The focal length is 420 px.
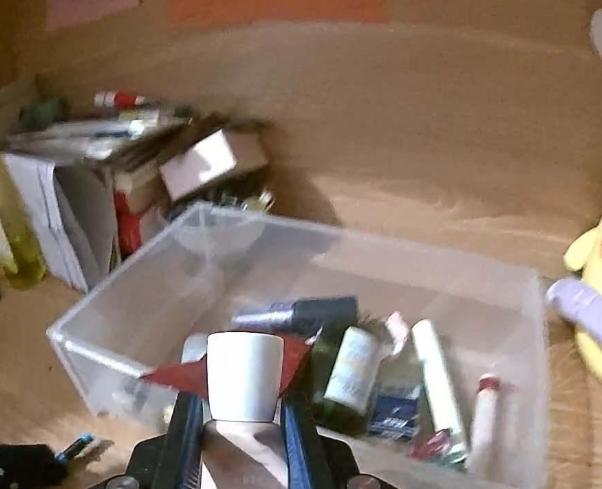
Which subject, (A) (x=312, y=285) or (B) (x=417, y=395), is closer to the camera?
(B) (x=417, y=395)

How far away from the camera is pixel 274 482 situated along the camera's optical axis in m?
0.096

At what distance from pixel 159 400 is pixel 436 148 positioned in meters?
0.295

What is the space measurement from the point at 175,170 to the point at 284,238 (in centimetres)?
12.7

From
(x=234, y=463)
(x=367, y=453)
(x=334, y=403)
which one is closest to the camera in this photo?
(x=234, y=463)

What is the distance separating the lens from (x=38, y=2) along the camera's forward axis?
0.389 meters

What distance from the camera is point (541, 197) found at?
334mm

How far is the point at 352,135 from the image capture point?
374mm

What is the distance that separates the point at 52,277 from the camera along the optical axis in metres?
0.389

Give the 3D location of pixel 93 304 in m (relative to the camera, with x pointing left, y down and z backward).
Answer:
(0.124, 0.034, -0.232)

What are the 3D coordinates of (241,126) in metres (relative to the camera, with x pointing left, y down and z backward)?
(0.051, -0.109, -0.378)

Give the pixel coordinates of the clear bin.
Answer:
[506,464]

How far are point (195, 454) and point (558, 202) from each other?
1.189ft

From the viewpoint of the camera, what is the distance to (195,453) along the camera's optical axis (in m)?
0.090

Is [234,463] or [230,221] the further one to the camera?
[230,221]

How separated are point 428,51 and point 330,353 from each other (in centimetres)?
25.2

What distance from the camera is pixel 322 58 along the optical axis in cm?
34.7

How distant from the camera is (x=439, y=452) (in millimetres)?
207
